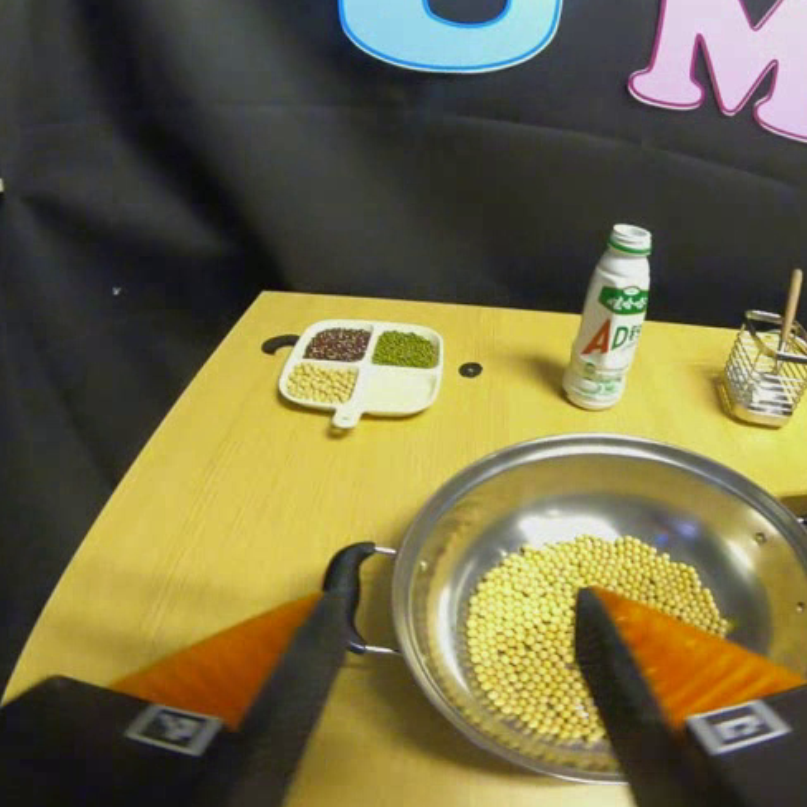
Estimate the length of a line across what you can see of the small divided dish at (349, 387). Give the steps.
True span ≈ 16.2 cm
Edges: (280, 373), (440, 373)
Apparent span = 440 − 280 = 160 px
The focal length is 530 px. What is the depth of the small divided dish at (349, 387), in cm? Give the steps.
Distance = focal length × true span ÷ apparent span = 530 × 16.2 ÷ 160 = 53.7 cm
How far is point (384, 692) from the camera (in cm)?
25.4
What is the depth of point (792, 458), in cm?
45.3
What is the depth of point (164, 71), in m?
0.51
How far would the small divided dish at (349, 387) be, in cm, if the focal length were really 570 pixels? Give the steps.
Distance = focal length × true span ÷ apparent span = 570 × 16.2 ÷ 160 = 57.7 cm
